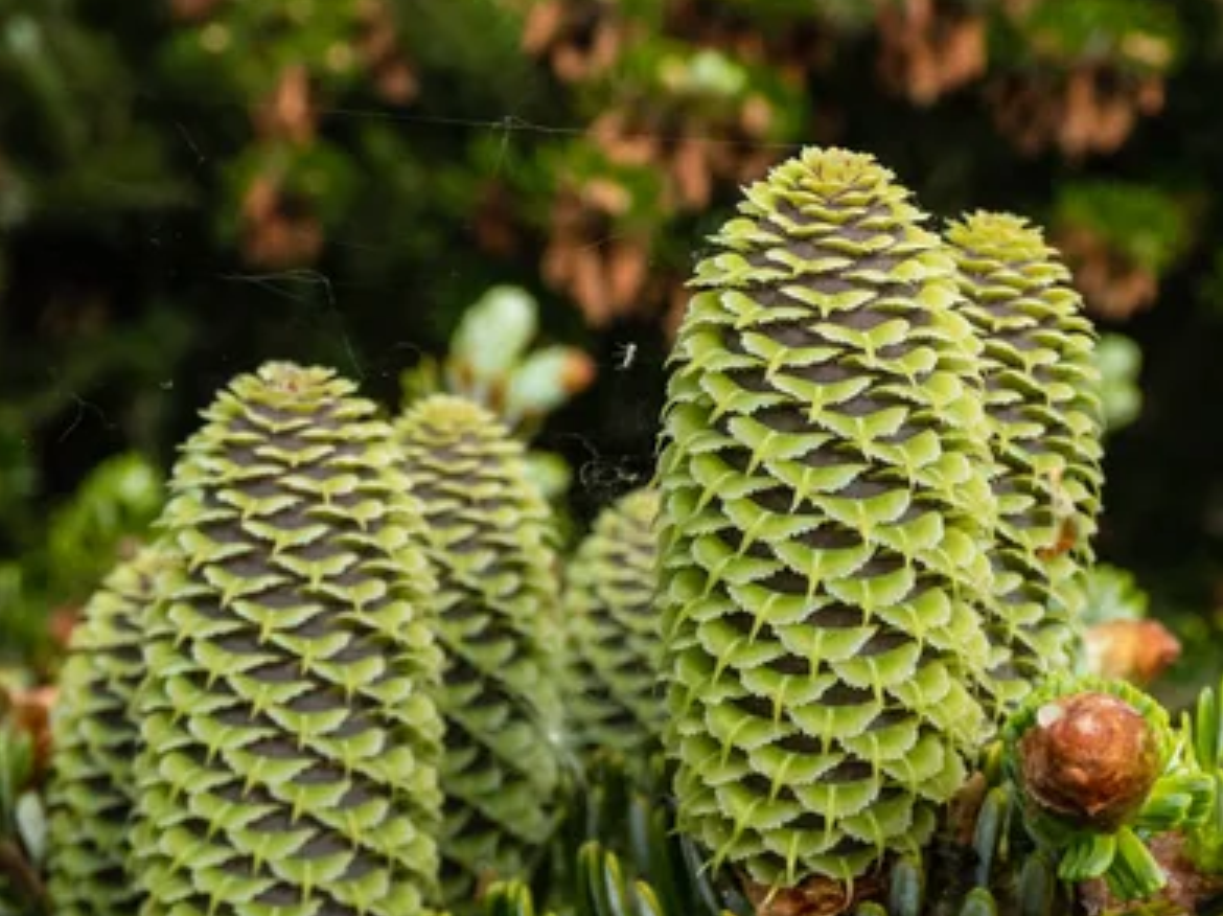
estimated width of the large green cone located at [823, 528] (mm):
26
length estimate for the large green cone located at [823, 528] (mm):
58
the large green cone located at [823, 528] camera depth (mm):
222
